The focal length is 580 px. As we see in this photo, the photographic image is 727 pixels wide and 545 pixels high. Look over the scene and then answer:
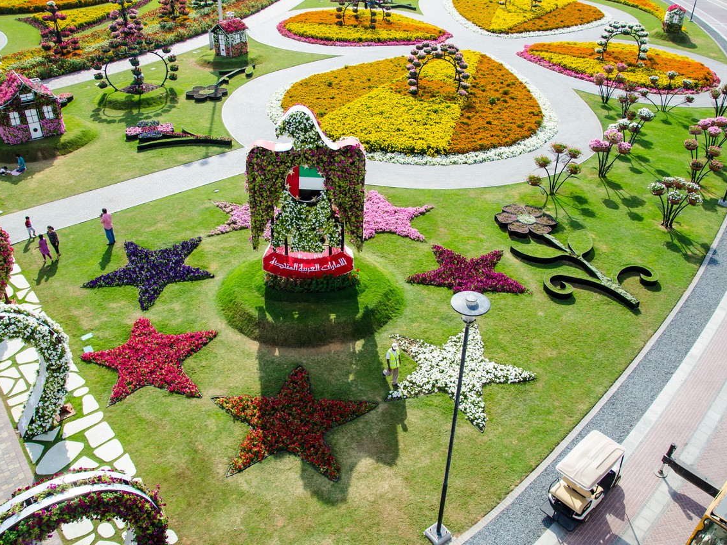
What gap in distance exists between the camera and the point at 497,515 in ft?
49.4

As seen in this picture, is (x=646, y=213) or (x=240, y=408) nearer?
(x=240, y=408)

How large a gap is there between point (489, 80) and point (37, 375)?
35.1m

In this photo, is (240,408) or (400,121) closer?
(240,408)

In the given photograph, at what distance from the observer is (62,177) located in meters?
30.2

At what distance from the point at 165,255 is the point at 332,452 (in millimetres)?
11748

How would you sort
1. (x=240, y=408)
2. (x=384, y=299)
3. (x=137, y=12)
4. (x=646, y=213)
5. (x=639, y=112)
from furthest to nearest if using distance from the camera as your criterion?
1. (x=137, y=12)
2. (x=639, y=112)
3. (x=646, y=213)
4. (x=384, y=299)
5. (x=240, y=408)

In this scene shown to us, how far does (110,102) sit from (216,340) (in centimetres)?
2471

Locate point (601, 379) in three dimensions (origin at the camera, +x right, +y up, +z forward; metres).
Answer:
(7.86, -3.54, 19.12)

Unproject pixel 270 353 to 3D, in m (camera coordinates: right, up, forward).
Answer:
(-3.09, -2.72, 19.61)

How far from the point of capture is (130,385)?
18.2 meters

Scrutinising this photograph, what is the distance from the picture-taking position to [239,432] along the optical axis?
55.7 ft

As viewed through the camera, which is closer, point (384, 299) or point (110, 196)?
point (384, 299)

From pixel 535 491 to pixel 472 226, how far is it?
1349cm

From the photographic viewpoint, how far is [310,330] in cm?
1982

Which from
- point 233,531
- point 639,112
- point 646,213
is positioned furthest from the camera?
point 639,112

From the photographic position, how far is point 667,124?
3783cm

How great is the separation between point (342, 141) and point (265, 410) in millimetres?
9052

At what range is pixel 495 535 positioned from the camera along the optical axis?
14.6 meters

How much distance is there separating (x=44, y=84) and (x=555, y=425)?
40623 mm

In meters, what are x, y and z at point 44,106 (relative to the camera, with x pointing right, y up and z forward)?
(-17.32, 9.03, 32.21)

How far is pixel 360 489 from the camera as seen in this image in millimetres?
15507

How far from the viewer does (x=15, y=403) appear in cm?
1786
